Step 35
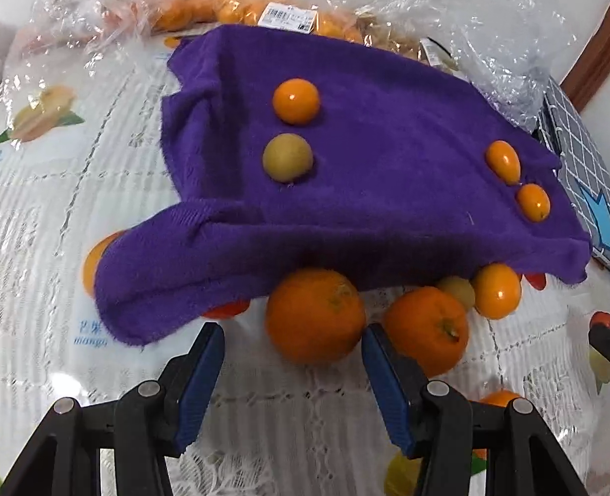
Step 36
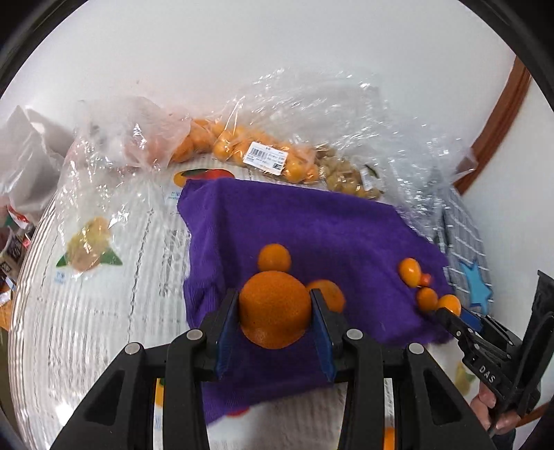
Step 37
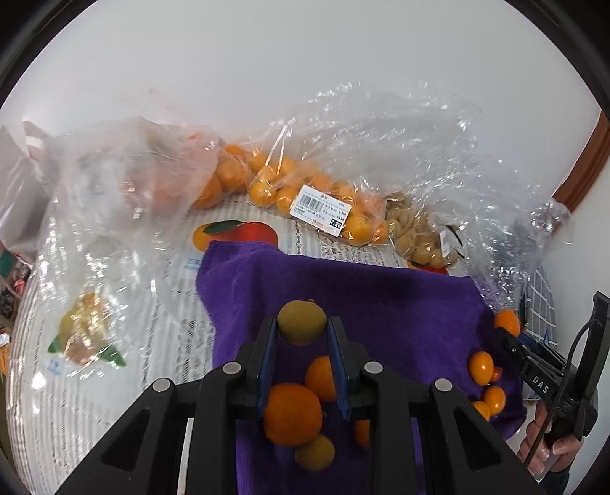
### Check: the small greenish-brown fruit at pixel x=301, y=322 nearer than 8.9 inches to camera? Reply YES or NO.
YES

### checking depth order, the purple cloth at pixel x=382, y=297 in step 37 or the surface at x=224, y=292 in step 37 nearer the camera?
the surface at x=224, y=292 in step 37

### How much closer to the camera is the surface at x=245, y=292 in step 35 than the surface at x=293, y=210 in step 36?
5.0 inches

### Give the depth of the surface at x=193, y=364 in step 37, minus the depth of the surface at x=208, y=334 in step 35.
1.7 inches

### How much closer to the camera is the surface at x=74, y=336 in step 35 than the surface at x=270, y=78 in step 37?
4.2 inches

